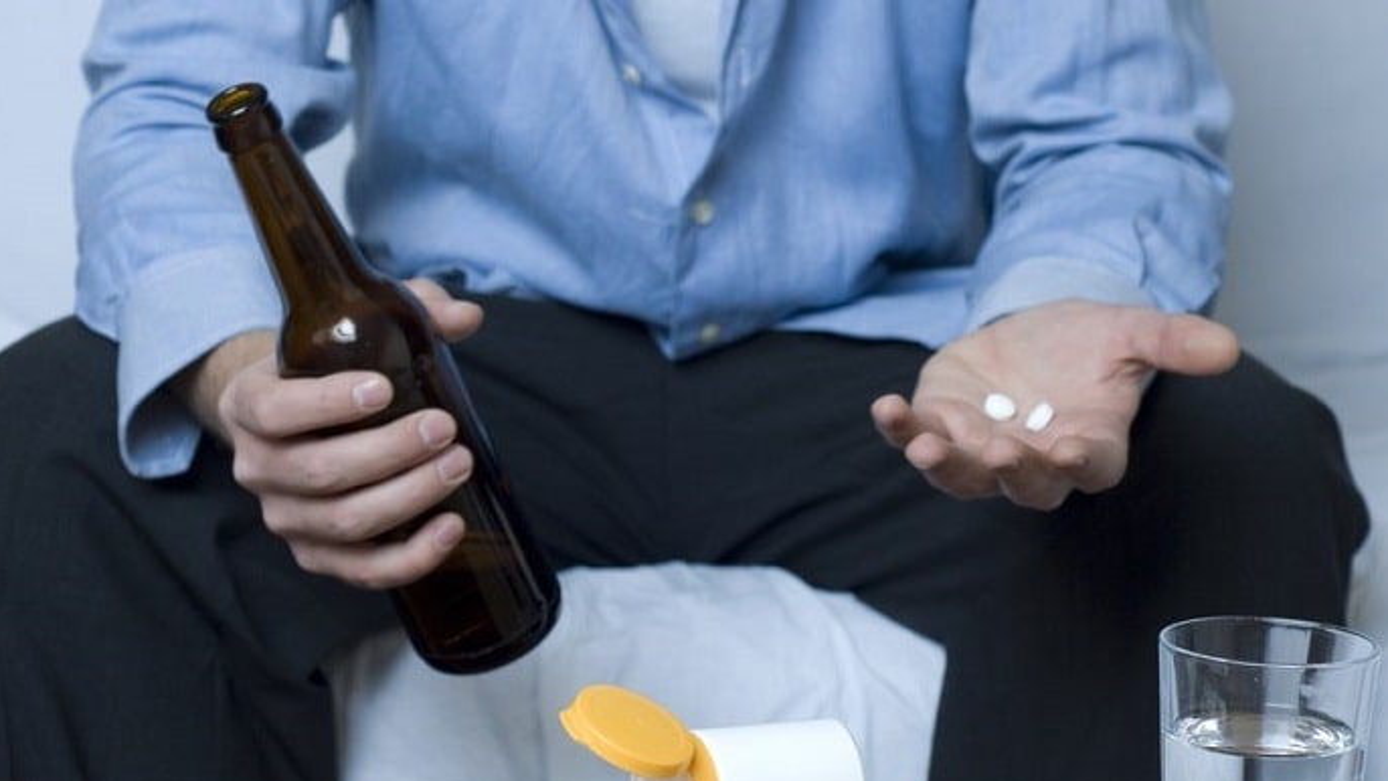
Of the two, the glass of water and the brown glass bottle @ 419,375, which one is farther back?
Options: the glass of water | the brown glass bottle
the brown glass bottle
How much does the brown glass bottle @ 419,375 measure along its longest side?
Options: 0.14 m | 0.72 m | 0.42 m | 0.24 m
0.24 m
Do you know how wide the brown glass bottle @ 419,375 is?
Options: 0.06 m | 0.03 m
0.06 m
